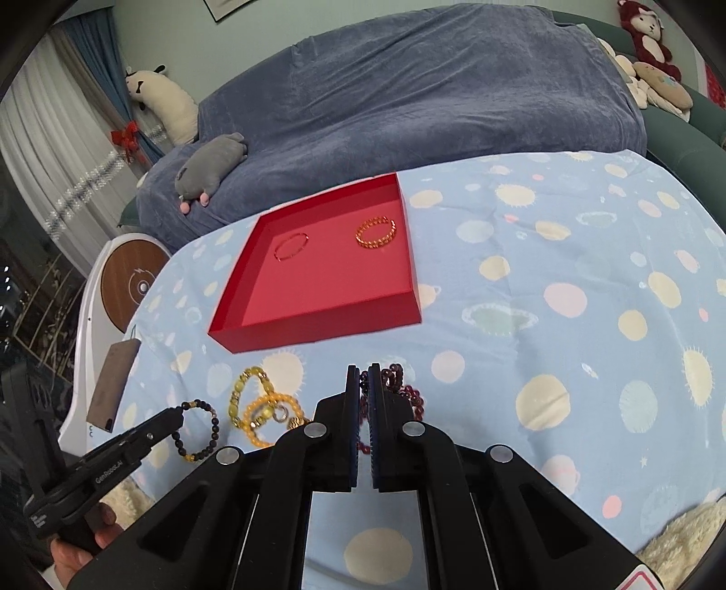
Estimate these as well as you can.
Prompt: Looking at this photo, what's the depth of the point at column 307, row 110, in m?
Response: 1.066

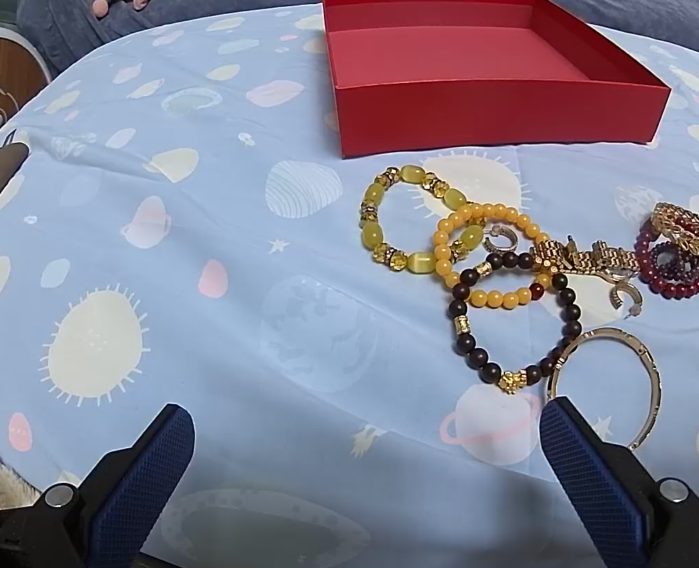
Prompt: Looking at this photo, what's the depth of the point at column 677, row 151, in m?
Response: 0.253

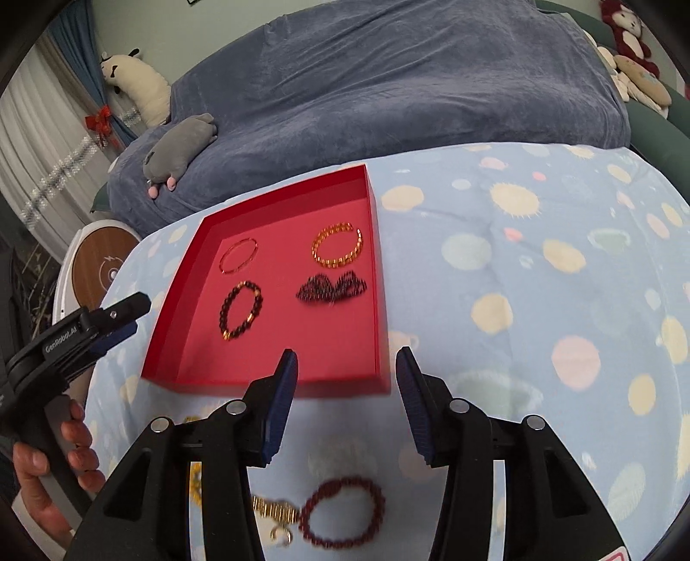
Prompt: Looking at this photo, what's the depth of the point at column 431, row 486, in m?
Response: 0.133

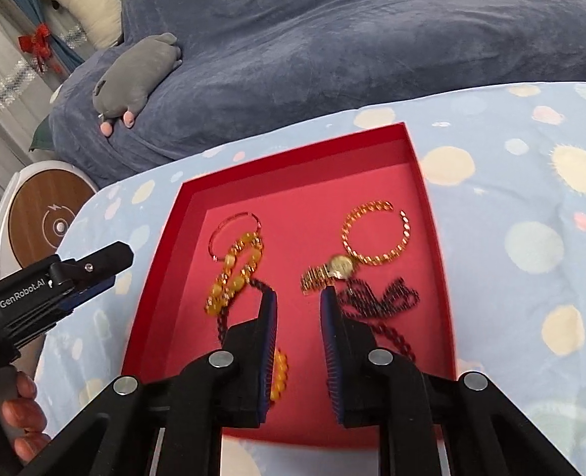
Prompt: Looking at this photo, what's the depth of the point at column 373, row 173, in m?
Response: 0.289

